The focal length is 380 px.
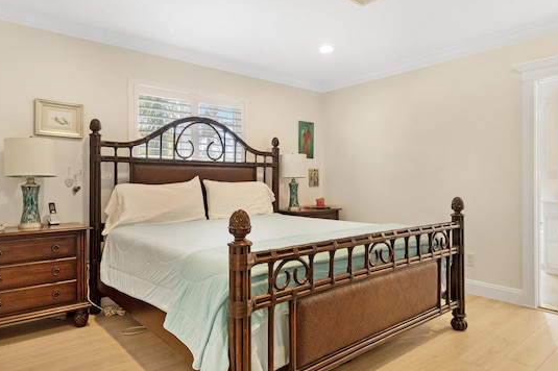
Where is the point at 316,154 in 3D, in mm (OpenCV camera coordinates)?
(523, -427, 5202)

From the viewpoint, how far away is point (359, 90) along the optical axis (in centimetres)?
475

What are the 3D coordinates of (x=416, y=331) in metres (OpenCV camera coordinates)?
(1.02, 1.08, 2.76)

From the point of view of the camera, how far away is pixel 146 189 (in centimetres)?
332

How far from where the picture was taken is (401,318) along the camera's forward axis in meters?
2.35

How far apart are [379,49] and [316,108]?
1.52 meters

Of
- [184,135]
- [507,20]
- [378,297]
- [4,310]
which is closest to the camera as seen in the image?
[378,297]

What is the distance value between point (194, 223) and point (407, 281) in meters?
1.82

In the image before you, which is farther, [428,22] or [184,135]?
[184,135]

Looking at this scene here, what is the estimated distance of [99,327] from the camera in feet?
9.65

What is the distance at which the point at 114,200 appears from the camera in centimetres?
318

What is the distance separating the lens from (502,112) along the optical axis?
11.3 feet

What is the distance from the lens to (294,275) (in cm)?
176

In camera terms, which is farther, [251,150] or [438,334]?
[251,150]

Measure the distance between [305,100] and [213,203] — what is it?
217cm

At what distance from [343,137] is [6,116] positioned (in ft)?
11.8

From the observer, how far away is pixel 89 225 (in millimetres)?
3287

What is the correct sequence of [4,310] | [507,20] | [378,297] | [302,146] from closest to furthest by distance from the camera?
[378,297]
[4,310]
[507,20]
[302,146]

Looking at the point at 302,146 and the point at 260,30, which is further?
the point at 302,146

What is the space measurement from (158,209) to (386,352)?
211 cm

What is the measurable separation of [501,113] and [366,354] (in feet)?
8.34

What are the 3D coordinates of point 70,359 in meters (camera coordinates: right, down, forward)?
(-1.32, 1.10, 2.41)

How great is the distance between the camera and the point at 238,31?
134 inches
